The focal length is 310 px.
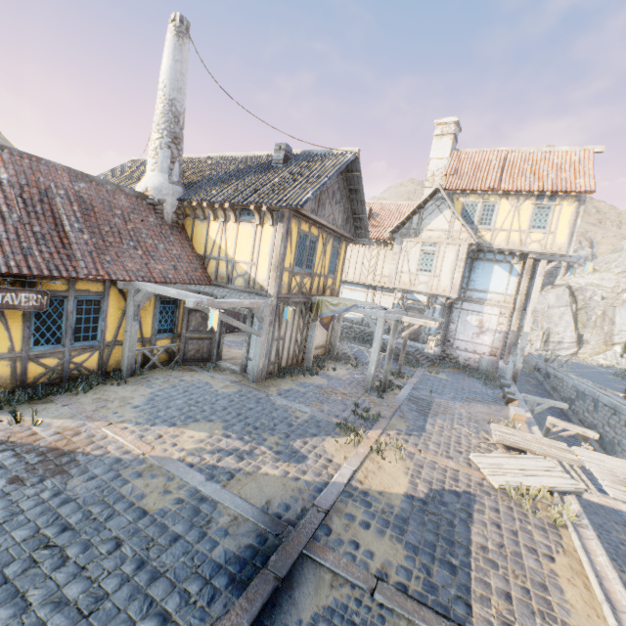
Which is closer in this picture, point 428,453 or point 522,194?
point 428,453

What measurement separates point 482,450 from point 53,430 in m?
10.1

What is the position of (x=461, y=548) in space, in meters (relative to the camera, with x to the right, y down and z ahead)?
(2.37, 3.76, 5.00)

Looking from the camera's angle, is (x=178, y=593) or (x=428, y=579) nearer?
(x=178, y=593)

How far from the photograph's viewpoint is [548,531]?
5.71 m

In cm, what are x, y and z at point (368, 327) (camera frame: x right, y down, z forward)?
(388, 100, 2197)

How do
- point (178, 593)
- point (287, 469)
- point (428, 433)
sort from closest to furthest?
point (178, 593)
point (287, 469)
point (428, 433)

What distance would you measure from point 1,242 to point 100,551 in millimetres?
6609

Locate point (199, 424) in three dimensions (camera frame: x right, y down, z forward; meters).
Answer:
(-2.71, 2.64, 7.46)

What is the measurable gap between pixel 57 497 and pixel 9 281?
15.1 feet

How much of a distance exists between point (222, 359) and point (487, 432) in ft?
31.9

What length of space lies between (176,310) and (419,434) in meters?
8.74

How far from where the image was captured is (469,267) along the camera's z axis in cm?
1808

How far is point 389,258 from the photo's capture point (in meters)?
20.5

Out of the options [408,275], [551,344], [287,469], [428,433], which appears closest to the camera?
[287,469]

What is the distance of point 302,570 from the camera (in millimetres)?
4219

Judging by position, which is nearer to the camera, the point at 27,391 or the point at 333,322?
the point at 27,391

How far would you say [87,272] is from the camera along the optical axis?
25.4ft

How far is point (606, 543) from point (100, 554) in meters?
14.8

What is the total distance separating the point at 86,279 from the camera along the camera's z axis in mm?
7824

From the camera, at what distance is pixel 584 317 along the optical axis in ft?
143

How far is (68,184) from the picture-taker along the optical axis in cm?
874

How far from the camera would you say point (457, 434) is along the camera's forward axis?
362 inches
